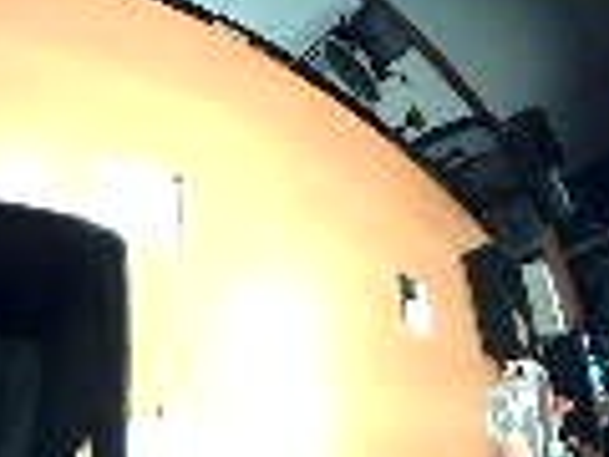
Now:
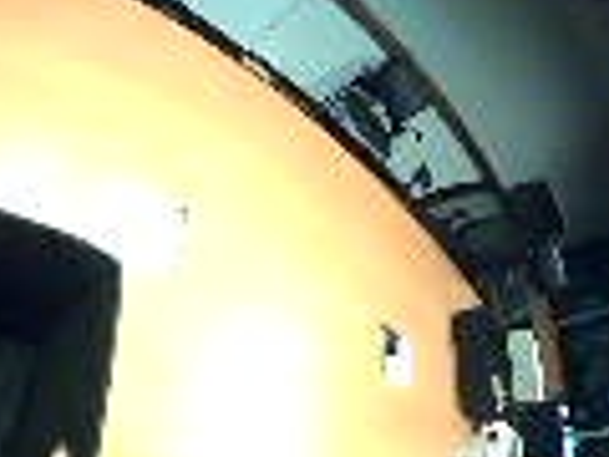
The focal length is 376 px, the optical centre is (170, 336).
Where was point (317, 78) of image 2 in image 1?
[293, 33]
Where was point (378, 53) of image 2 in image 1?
[350, 0]
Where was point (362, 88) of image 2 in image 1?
[340, 37]
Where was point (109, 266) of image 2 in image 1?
[113, 246]
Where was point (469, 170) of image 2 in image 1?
[460, 106]
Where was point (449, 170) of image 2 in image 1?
[439, 109]
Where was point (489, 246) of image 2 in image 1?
[490, 181]
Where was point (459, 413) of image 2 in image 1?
[483, 355]
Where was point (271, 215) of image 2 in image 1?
[268, 176]
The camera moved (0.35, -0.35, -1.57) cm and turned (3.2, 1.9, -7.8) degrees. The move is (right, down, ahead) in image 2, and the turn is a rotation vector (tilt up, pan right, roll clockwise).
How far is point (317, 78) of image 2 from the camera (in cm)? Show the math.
In image 1: (293, 33)
Lens distortion: too large to triangulate
Depth by eye ≈ 228.7 cm
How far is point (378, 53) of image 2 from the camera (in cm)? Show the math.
In image 1: (350, 0)
Lens distortion: too large to triangulate
Depth by eye ≈ 193.7 cm
